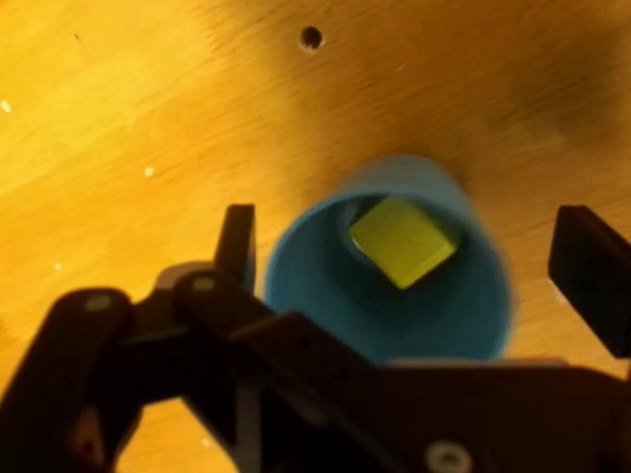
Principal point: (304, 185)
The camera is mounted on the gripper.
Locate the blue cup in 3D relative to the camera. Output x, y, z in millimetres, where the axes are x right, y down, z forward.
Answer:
(-1, 36, 249)
